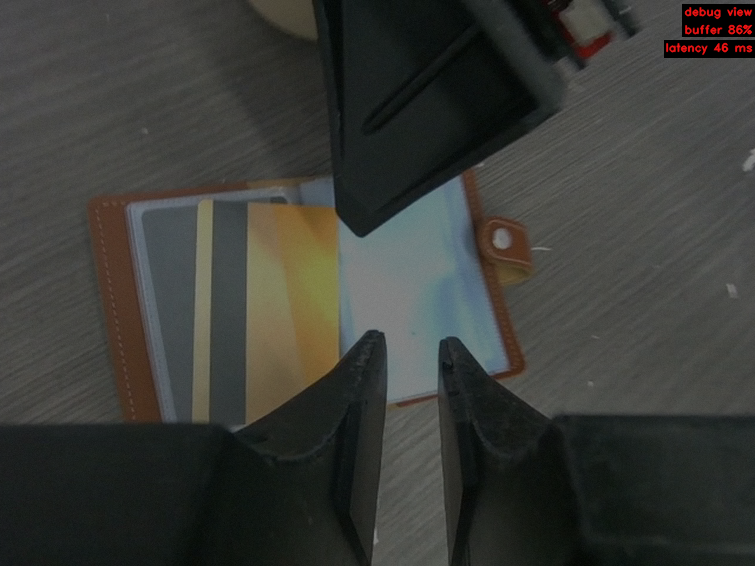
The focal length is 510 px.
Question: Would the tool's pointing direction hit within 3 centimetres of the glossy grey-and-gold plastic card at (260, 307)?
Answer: No

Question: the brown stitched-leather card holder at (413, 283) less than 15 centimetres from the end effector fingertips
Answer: Yes

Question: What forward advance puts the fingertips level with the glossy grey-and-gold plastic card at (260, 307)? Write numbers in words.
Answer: Four centimetres

